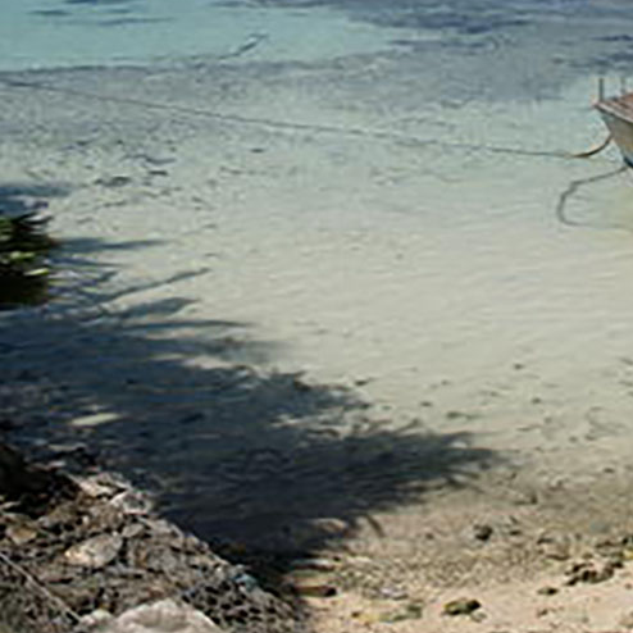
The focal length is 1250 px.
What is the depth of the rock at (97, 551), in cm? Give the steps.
Edges: (66, 562), (123, 539)
True size ≈ 29.7 cm
Size in the image = √((123 − 66)² + (562 − 539)²) = 61 px
Depth = focal length × true size / size in the image = 1250 × 29.7 / 61 = 608.6 cm
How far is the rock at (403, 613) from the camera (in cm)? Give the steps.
Edges: (378, 616), (423, 608)
True size ≈ 25.3 cm
Size in the image = √((423 − 378)² + (616 − 608)²) = 46 px
Depth = focal length × true size / size in the image = 1250 × 25.3 / 46 = 687.5 cm
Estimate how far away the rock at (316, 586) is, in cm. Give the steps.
Edges: (289, 586), (337, 588)
True size ≈ 27.6 cm
Size in the image = √((337 − 289)² + (588 − 586)²) = 48 px
Depth = focal length × true size / size in the image = 1250 × 27.6 / 48 = 718.8 cm
